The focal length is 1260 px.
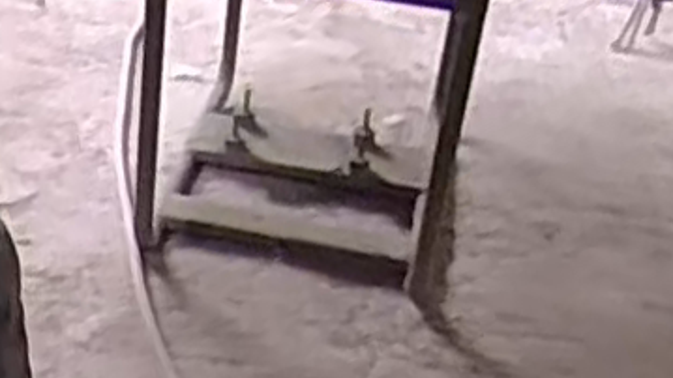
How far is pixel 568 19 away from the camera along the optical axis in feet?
7.390

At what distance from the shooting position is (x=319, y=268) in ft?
4.586

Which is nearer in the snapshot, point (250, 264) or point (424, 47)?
point (250, 264)

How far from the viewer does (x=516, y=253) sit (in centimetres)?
154.2

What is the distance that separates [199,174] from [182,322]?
0.964ft

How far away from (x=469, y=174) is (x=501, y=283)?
18.9 cm

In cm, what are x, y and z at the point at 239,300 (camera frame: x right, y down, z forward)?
(-10.5, 12.0, 135.2)

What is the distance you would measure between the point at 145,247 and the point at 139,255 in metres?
0.011

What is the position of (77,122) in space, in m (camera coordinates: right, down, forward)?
(-0.340, -0.088, 1.637)

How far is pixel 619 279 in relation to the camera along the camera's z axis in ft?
4.879

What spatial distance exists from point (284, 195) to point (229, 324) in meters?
0.268

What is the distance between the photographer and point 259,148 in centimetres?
162.9

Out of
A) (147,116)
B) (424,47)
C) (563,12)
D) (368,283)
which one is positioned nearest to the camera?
(147,116)

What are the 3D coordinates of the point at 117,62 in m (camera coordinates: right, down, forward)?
(-0.300, -0.174, 1.714)

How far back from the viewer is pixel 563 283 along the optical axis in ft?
4.870

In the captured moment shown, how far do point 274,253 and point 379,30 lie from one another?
0.722 m

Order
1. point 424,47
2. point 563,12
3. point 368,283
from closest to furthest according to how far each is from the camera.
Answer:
1. point 368,283
2. point 424,47
3. point 563,12

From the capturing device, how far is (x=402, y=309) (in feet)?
4.438

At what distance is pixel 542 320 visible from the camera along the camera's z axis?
4.729 feet

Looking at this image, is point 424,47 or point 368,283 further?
point 424,47

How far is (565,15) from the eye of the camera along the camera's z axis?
7.434 feet

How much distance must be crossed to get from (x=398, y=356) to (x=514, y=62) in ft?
3.395

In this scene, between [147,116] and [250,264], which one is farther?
[250,264]
